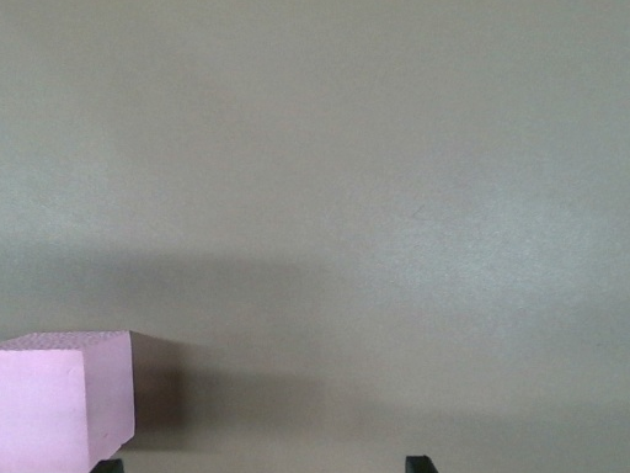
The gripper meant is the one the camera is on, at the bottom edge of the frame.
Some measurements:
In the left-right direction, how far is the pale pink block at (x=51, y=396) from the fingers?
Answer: Left: 10.7 cm
